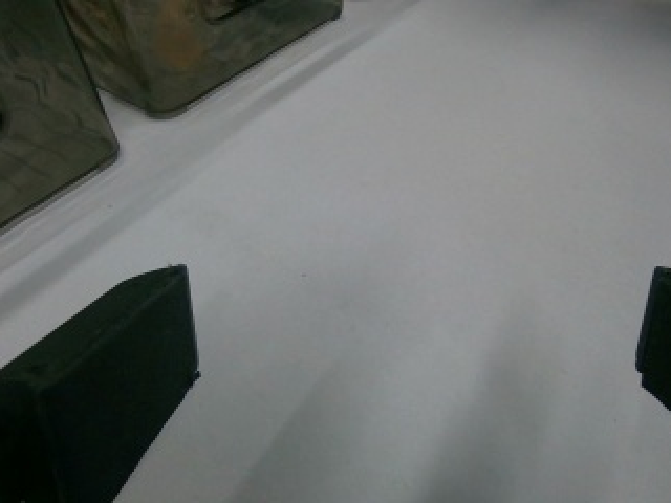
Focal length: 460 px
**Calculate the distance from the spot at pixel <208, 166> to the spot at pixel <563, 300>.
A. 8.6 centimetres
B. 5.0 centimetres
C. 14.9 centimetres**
C

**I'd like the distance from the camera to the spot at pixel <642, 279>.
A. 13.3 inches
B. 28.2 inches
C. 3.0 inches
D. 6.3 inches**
D

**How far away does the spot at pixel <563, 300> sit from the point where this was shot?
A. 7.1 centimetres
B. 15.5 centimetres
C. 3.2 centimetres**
B

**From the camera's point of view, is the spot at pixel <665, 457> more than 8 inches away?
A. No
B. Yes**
A

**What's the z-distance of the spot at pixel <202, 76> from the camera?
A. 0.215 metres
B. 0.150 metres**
A

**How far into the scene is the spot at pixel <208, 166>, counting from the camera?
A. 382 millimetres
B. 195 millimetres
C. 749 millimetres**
B

